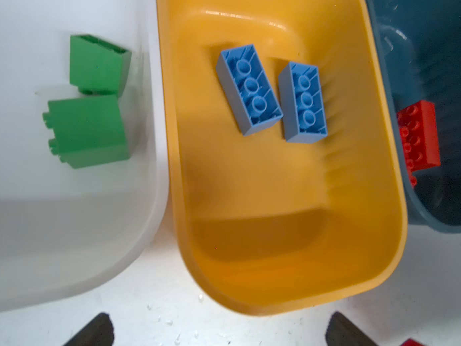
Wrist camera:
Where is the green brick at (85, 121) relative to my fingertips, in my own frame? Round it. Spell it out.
left eight centimetres, up six centimetres and forward eight centimetres
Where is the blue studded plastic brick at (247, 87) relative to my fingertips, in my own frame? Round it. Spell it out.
right three centimetres, up eight centimetres and forward fifteen centimetres
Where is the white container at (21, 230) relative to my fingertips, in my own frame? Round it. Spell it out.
left thirteen centimetres, up zero centimetres and forward six centimetres
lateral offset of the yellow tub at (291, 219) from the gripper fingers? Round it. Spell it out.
right seven centimetres
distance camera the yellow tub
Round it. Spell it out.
twenty centimetres
